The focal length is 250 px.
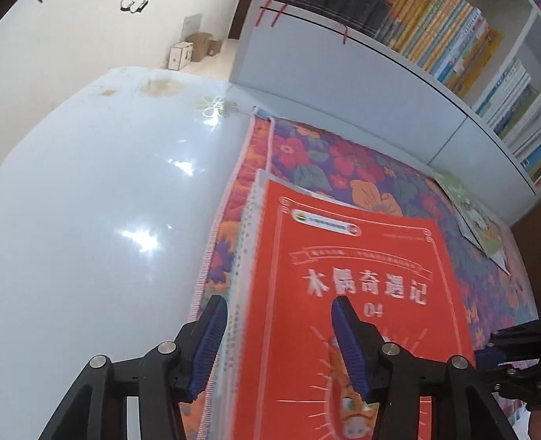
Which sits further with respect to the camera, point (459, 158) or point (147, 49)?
point (147, 49)

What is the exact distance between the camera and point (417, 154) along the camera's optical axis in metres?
0.495

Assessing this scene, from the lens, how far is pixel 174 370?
0.206 ft

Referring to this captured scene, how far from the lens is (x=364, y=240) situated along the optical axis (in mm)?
180

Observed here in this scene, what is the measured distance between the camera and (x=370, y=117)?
17.83 inches

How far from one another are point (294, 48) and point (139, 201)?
373 millimetres

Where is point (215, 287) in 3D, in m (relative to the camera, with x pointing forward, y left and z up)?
(0.183, 0.043, -0.052)

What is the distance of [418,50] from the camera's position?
0.348 m

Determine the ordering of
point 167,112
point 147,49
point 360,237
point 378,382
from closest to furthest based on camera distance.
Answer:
point 378,382 → point 360,237 → point 167,112 → point 147,49

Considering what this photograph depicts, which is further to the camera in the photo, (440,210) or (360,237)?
(440,210)

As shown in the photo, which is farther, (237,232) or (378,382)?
(237,232)

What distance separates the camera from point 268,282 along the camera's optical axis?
0.142m

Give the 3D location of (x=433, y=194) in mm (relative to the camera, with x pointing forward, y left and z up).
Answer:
(393, -312, 55)

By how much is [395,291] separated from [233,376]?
0.406 ft

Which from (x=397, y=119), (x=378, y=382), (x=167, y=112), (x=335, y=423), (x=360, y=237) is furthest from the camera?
(x=397, y=119)

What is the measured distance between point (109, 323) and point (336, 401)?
0.163m

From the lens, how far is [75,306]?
0.450ft

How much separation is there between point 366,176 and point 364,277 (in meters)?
0.215

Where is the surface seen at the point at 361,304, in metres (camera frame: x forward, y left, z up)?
(0.145, -0.060, -0.055)

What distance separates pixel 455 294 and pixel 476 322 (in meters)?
0.188

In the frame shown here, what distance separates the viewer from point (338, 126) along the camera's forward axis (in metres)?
0.431

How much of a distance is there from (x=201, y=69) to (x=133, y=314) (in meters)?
2.781

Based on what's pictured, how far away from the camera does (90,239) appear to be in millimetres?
174
